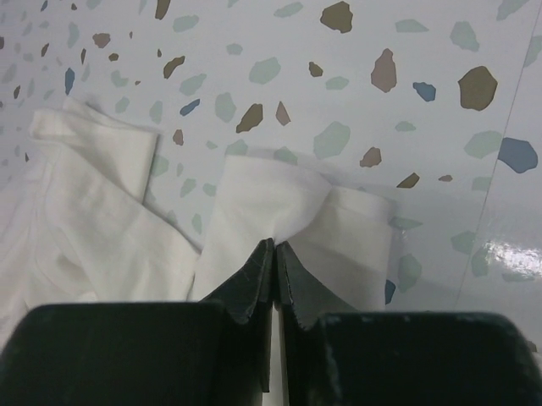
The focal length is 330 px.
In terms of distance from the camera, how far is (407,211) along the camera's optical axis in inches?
5.86

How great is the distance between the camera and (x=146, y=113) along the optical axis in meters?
0.22

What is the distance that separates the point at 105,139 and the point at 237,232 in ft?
0.42

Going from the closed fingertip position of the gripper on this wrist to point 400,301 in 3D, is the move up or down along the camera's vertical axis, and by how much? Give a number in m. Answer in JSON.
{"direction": "down", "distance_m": 0.024}

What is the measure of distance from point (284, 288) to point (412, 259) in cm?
8.0

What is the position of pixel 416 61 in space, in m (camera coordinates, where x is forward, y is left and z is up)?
(0.152, -0.064, 0.068)

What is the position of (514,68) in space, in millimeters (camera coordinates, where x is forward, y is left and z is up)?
(135, -97, 58)

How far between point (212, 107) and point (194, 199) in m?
0.06

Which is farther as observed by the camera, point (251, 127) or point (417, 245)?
point (251, 127)

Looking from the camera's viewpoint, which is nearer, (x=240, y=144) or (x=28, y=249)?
(x=240, y=144)

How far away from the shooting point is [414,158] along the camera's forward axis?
0.15 meters

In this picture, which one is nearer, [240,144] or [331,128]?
[331,128]

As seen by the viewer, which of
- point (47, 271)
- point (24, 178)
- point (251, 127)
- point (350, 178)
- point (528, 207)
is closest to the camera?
point (528, 207)

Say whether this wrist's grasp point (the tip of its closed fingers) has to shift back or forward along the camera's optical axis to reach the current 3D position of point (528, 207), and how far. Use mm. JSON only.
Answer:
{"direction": "back", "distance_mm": 20}

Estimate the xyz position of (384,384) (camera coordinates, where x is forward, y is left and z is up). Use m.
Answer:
(0.029, -0.010, -0.016)

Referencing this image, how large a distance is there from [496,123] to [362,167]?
0.189ft

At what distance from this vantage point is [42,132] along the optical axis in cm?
22.2

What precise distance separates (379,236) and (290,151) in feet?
0.21

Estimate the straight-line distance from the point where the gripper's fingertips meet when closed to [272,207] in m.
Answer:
0.02

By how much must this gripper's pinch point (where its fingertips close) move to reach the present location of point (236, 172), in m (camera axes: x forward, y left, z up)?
(0.023, 0.020, 0.036)

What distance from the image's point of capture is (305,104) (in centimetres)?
17.4

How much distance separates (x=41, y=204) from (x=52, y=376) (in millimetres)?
241

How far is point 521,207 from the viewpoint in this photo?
131 millimetres

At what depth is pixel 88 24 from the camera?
25.7 centimetres

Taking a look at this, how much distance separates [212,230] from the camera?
0.589ft

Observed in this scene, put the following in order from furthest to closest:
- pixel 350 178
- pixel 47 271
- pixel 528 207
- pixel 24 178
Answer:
pixel 24 178 > pixel 47 271 > pixel 350 178 > pixel 528 207

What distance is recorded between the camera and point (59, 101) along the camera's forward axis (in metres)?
0.27
